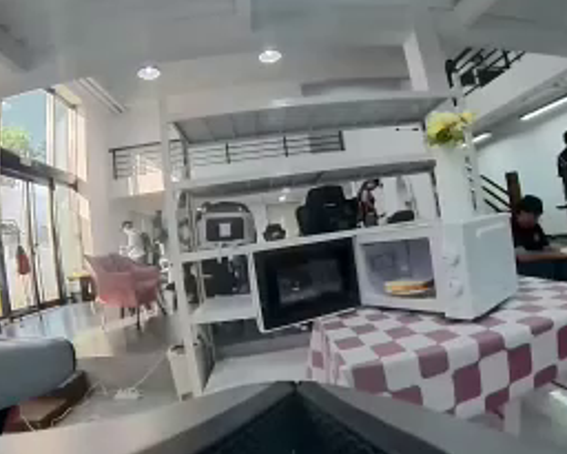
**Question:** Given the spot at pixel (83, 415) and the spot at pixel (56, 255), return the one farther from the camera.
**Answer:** the spot at pixel (56, 255)

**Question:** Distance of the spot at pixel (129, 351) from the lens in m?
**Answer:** around 2.76m

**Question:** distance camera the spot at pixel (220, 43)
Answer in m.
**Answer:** around 2.42m

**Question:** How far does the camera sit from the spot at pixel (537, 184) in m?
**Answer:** around 4.40m

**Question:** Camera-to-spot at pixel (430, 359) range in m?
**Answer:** around 0.62m

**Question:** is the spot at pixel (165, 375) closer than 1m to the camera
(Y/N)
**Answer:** N

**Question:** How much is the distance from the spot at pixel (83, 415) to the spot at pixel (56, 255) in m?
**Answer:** around 4.24m

